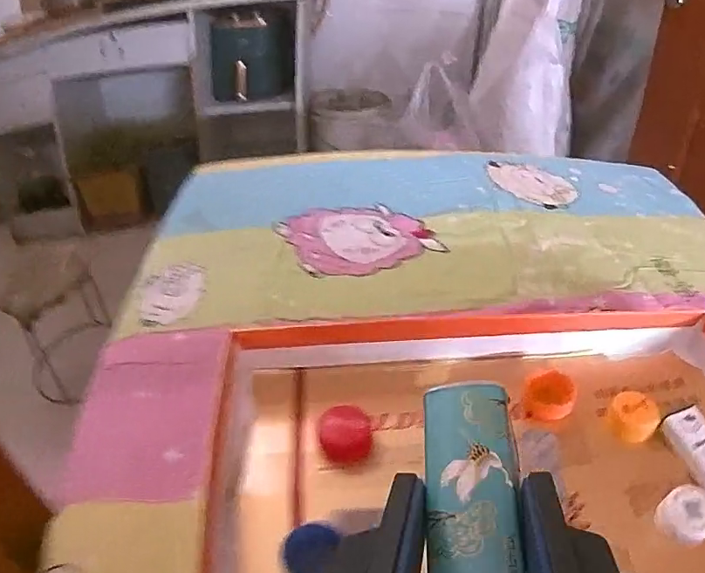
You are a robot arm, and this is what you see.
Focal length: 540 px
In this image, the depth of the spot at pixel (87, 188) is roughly 168.0 cm.
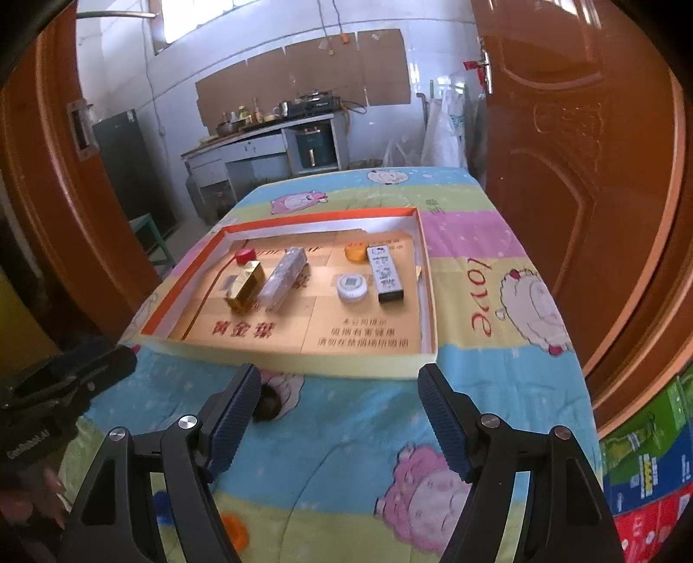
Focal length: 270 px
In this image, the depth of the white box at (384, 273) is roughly 26.3 cm.
